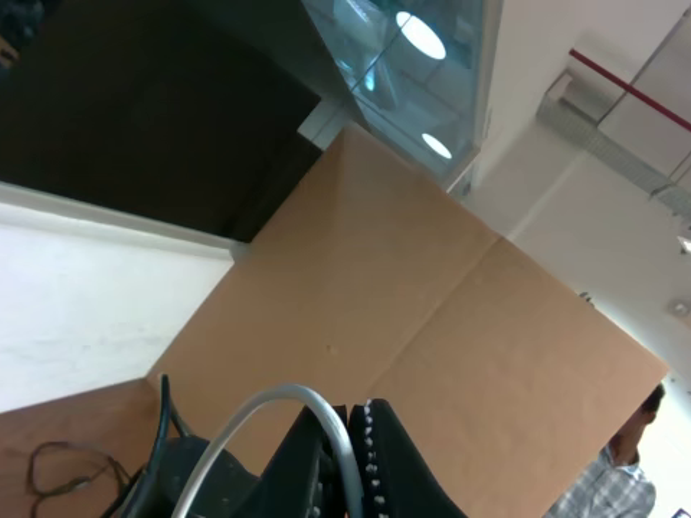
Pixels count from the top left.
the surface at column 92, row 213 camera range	66.1 centimeters.
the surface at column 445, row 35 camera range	158.9 centimeters.
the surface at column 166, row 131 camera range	74.5 centimeters.
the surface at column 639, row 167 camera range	331.2 centimeters.
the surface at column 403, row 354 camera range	98.1 centimeters.
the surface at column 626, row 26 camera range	239.3 centimeters.
